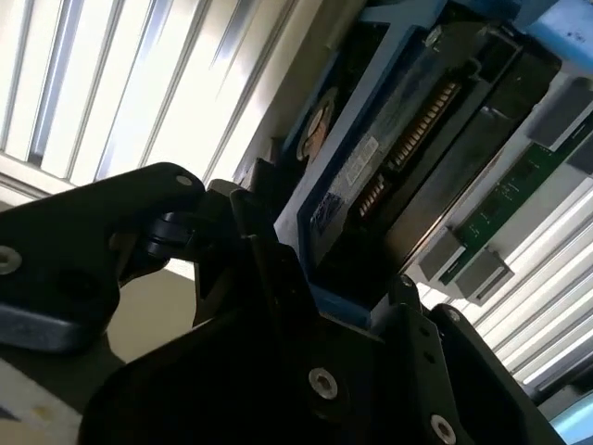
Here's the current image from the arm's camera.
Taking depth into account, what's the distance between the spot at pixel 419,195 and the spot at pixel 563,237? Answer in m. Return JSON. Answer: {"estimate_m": 0.260}
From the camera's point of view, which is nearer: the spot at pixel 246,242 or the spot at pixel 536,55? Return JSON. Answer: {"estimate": "spot at pixel 536,55"}
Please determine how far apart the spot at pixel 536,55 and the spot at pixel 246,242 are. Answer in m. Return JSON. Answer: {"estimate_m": 0.073}
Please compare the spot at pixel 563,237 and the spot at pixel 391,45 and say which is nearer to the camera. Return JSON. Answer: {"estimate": "spot at pixel 391,45"}
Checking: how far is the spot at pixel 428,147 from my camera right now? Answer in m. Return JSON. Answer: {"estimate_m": 0.080}
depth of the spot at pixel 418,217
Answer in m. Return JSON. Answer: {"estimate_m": 0.086}
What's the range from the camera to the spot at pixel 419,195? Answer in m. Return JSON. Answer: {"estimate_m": 0.084}
